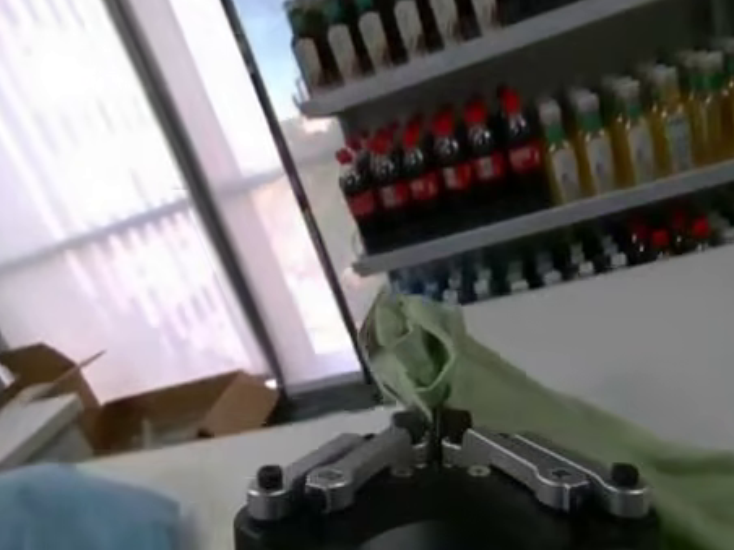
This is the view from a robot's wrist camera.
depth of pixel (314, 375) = 219 centimeters
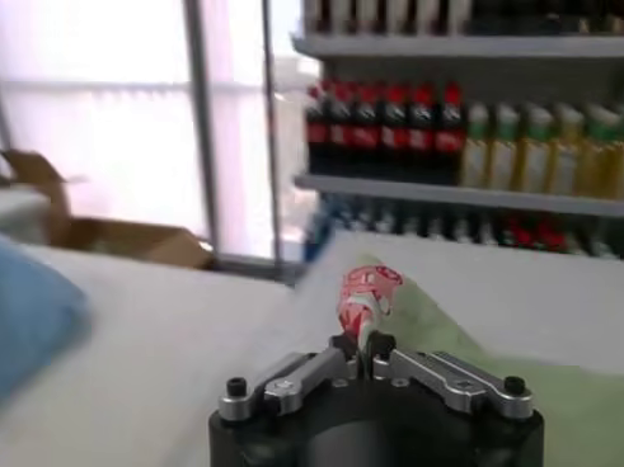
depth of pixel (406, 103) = 108 centimeters
